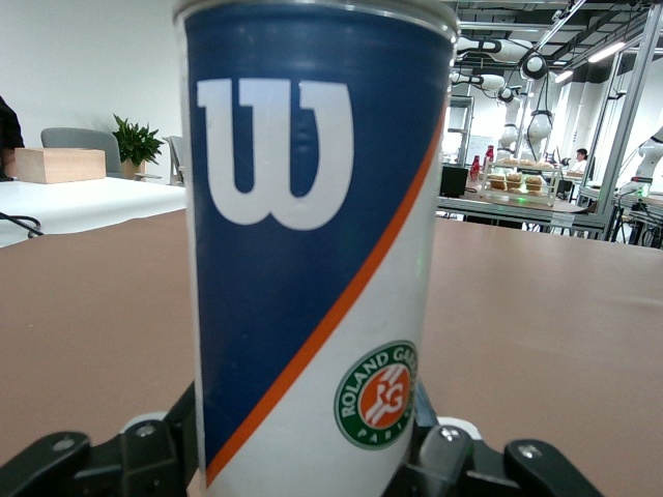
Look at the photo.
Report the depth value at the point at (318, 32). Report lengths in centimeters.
about 6.7cm

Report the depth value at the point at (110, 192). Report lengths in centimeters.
about 109.1cm

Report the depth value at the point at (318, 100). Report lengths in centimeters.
about 6.9cm

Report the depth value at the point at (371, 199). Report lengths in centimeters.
about 7.7cm

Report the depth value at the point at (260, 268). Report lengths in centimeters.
about 7.9cm

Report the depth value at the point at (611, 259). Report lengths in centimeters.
about 84.2cm

